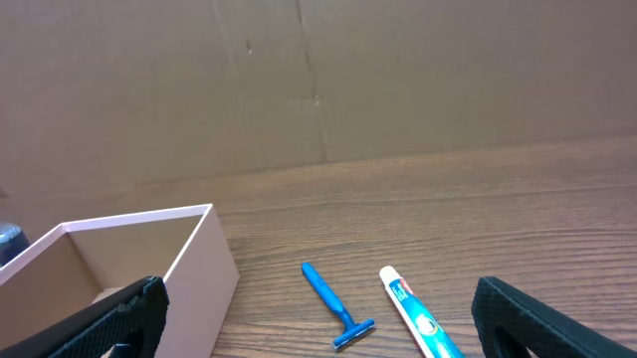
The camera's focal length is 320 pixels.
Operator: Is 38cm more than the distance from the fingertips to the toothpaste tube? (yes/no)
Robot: yes
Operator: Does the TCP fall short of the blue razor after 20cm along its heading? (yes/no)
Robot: no
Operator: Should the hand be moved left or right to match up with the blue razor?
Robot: right
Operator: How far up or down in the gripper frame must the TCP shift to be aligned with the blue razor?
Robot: down: 16.8cm
